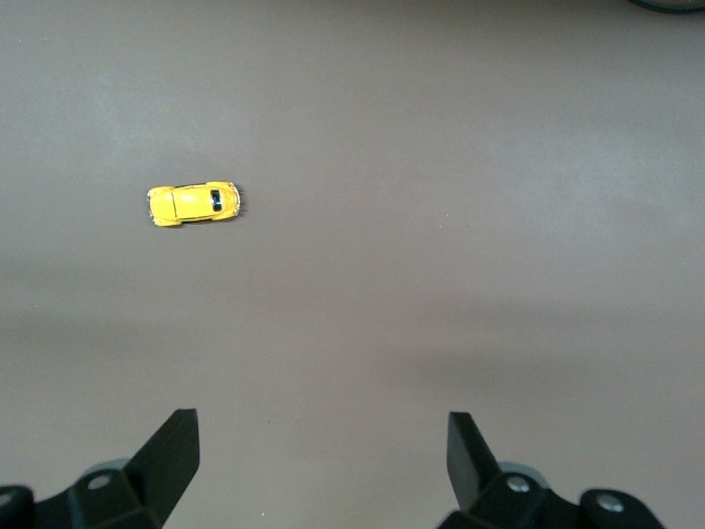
The longest visible dimension of the car is 106 mm.
For the car, the width is 42 mm.
From where the picture was taken, the car is about 494 mm away.
